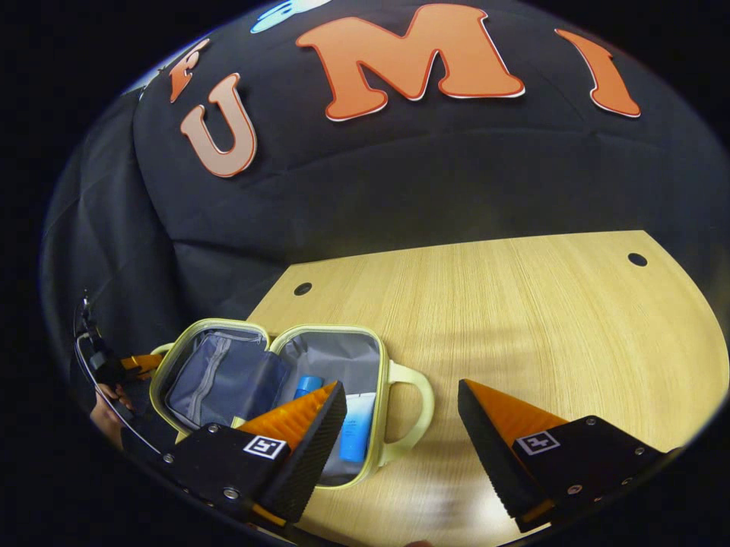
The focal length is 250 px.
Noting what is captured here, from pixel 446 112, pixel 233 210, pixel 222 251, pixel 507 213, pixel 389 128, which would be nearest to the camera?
pixel 446 112

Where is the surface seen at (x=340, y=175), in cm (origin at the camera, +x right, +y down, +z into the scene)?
(-5.8, -23.7, 48.5)

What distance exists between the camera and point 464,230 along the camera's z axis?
52.4 centimetres

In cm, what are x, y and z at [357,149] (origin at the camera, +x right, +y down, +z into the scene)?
(-2.3, -27.7, 42.8)

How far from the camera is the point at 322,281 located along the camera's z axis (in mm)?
639

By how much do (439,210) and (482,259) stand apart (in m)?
0.16

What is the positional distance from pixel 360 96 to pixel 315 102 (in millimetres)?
92

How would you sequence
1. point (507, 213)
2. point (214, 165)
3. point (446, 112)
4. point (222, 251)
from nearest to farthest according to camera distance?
1. point (446, 112)
2. point (507, 213)
3. point (214, 165)
4. point (222, 251)

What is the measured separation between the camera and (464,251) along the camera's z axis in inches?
21.40

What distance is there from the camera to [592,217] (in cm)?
36.9

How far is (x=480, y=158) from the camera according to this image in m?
0.38

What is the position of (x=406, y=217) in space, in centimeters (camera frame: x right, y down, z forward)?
(9.1, -14.4, 53.7)

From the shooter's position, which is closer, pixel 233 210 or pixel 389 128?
pixel 389 128

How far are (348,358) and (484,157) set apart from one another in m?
0.48

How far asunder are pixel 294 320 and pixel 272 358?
0.19 meters

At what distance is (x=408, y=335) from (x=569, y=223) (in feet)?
1.54

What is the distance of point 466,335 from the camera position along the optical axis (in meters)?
0.36

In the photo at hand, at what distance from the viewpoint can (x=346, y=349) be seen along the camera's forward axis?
1.239 ft

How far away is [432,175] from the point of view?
437 millimetres

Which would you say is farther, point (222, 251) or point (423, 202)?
point (222, 251)

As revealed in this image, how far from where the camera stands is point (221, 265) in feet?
2.47

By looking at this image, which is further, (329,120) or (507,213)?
(507,213)

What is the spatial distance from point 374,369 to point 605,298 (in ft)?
1.46
